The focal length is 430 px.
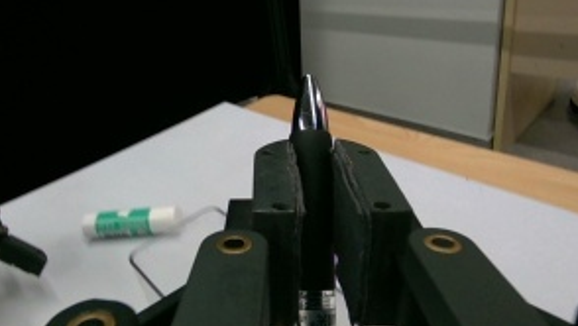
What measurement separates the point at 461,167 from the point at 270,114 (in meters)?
0.30

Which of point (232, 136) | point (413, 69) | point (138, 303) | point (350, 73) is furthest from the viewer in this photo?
point (350, 73)

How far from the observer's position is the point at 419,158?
50.7cm

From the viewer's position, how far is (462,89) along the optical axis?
4.771ft

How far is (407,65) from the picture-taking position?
5.004 ft

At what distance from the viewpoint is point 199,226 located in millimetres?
420

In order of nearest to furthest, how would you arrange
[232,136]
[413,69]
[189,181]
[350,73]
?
[189,181] < [232,136] < [413,69] < [350,73]

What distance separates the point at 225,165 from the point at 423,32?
1.15 m

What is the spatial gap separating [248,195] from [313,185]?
1.187 feet

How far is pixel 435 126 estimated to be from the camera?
5.183 ft

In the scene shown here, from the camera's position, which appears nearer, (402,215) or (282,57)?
(402,215)

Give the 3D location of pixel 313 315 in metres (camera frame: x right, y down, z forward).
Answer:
(0.005, 0.032, 0.091)

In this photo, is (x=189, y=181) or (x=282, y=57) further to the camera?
(x=282, y=57)

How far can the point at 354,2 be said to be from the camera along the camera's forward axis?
5.043 ft

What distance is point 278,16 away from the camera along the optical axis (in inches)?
58.62

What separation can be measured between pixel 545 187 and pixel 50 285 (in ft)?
1.57

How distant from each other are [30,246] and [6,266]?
83 mm

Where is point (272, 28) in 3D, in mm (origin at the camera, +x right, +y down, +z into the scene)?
(-60, -477, 1497)

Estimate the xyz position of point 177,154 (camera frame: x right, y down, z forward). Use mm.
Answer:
(-148, -12, 564)

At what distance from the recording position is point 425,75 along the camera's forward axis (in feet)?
4.93

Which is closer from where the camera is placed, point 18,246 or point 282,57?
point 18,246

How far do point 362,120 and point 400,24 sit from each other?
1.00 metres

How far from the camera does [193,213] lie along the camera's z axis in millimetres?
441
